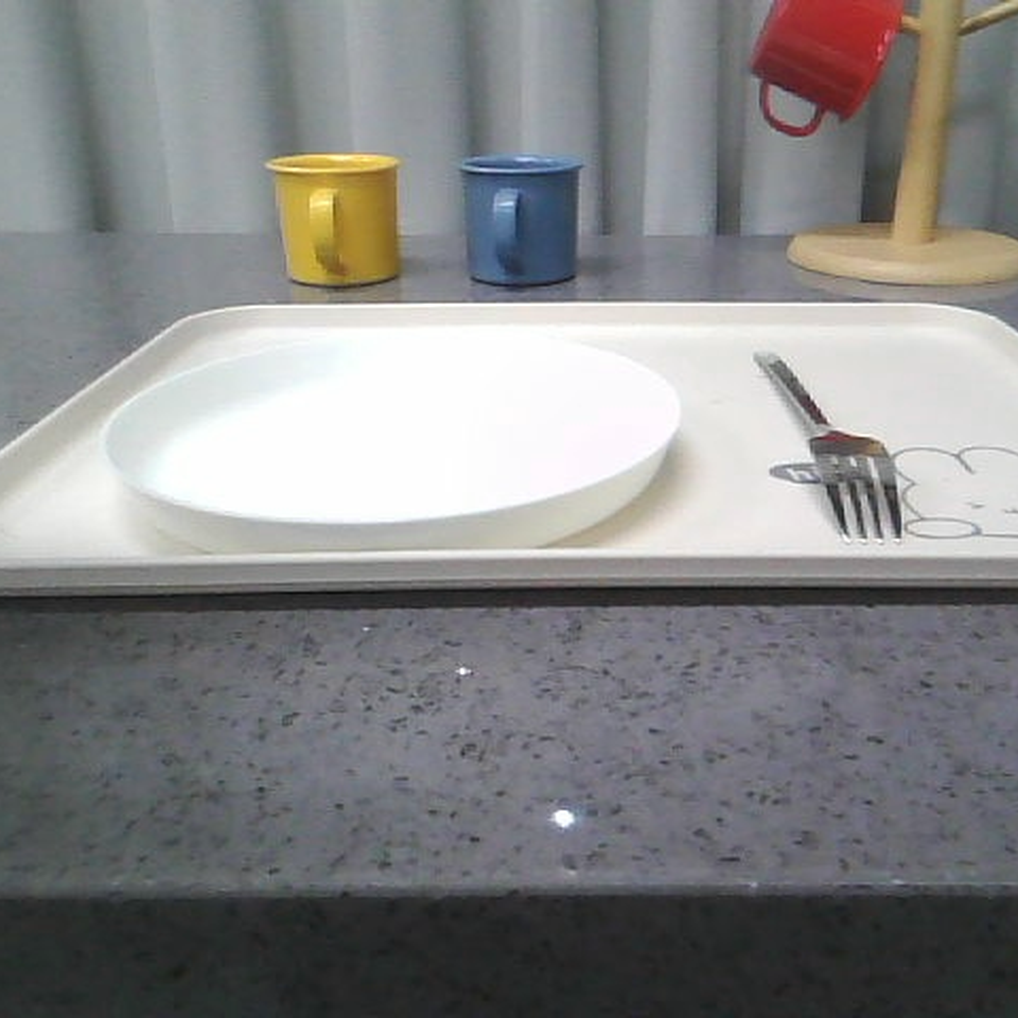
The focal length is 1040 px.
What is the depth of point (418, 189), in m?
0.76
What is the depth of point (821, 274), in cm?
64.6
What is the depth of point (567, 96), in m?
0.74
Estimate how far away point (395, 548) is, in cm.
26.5
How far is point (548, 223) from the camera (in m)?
0.60
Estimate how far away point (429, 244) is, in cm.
77.8
